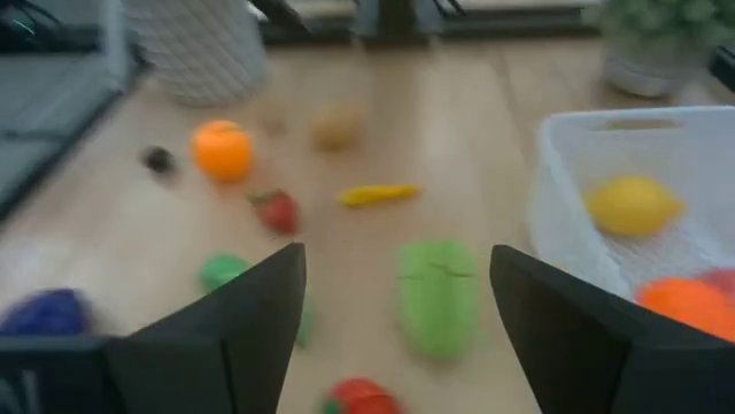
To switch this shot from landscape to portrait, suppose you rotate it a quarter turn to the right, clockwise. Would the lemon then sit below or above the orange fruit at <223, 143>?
Below
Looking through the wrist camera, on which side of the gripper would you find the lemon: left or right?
Right
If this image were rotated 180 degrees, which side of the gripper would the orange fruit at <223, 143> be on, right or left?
Right
